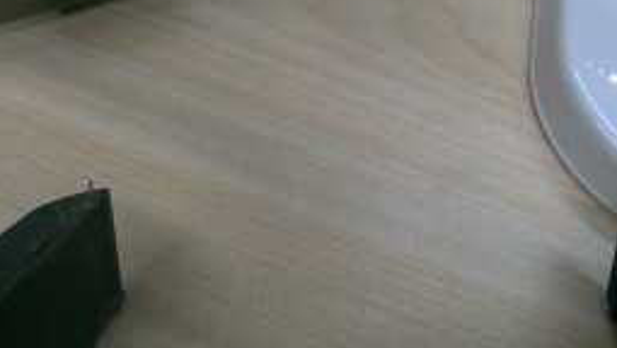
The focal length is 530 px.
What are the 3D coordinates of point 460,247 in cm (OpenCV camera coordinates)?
(2.9, 1.4, 10.1)

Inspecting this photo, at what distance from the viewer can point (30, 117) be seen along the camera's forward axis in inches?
4.60

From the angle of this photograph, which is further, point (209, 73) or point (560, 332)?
point (209, 73)

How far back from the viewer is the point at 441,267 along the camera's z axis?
0.099 metres

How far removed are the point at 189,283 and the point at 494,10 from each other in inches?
3.78

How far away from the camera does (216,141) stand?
4.45 inches

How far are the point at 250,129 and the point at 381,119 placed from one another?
0.093ft

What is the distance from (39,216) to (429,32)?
94 mm

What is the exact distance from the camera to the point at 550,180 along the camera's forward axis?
4.21 inches

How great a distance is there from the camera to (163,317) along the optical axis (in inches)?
3.78

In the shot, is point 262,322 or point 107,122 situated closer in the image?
point 262,322

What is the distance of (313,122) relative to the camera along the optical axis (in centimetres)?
11.5

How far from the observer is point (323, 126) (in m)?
0.114

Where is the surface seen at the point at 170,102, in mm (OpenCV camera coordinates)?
(-31, -16, 118)

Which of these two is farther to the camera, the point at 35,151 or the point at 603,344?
the point at 35,151

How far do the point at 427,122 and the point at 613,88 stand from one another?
3.7 cm

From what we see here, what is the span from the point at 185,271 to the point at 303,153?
34 mm

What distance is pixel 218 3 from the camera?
13.1cm

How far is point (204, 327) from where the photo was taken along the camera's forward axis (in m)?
0.095

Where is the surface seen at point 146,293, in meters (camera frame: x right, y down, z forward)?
(-0.030, 0.022, 0.098)
